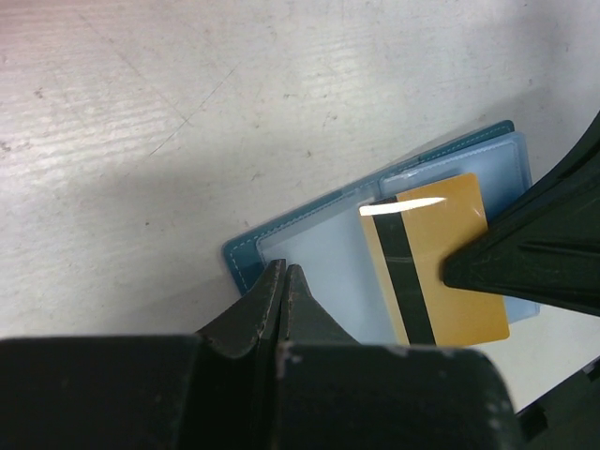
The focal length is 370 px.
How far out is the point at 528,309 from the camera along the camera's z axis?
0.195 m

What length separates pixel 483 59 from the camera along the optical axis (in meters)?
0.190

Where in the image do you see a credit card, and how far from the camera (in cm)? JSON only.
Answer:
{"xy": [435, 262], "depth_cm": 17.2}

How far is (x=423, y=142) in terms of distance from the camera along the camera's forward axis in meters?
0.181

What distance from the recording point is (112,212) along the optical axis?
12.8cm

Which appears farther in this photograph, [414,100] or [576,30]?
[576,30]

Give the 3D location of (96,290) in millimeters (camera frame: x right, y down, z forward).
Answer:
(-71, 21, 129)

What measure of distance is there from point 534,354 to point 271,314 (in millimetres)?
231

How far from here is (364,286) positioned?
174 mm

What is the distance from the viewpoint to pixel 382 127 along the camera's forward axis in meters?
0.170

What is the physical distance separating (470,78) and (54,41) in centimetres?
18.2

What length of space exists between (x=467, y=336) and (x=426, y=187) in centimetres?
7.6

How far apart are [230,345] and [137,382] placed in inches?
1.61

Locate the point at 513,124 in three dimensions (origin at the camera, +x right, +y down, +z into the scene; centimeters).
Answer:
(12.1, -5.9, 20.5)

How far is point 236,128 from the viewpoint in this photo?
0.142 metres

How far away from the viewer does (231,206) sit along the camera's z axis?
14.5 cm

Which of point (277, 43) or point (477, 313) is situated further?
point (477, 313)

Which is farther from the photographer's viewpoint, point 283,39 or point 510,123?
point 510,123
